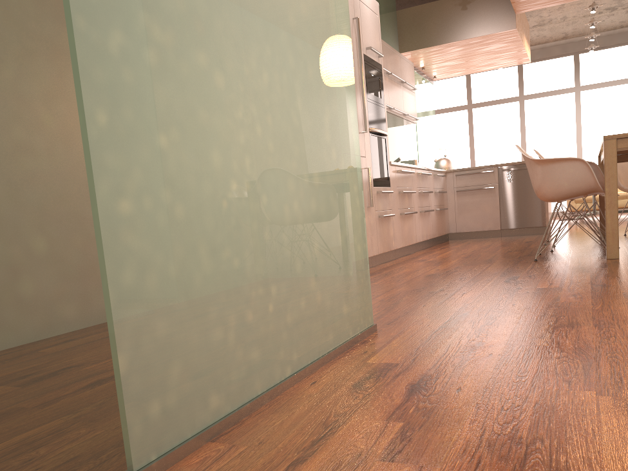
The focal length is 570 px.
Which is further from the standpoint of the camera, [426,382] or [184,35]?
[426,382]

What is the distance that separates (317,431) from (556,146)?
11.6 m

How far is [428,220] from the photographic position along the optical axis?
21.1ft

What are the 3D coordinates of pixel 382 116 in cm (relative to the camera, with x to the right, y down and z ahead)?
(61, -105, 516)

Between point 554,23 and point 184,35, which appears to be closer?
point 184,35

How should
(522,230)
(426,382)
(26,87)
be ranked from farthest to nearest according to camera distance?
(522,230), (26,87), (426,382)

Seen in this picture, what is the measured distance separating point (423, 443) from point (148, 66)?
0.91 m

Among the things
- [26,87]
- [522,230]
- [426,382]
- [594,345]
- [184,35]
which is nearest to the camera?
[184,35]

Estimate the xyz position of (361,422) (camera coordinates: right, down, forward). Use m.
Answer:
(0.10, 0.41, 1.22)

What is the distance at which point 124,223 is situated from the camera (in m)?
1.03

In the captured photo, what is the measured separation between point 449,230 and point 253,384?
6.33 metres

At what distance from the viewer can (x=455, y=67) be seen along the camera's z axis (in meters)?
9.38

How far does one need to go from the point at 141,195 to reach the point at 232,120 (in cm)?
38

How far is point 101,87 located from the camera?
1014mm

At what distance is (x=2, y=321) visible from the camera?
8.13ft

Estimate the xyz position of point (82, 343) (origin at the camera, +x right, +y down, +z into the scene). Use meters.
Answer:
(-1.02, 0.47, 2.46)

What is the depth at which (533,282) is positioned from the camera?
307 cm

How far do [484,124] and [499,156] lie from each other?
0.76 metres

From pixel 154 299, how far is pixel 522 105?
39.0 feet

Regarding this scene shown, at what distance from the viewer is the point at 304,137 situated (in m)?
1.74

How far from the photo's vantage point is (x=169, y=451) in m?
1.08

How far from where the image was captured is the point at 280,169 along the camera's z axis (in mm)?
1583

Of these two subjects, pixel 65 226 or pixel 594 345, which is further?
pixel 65 226
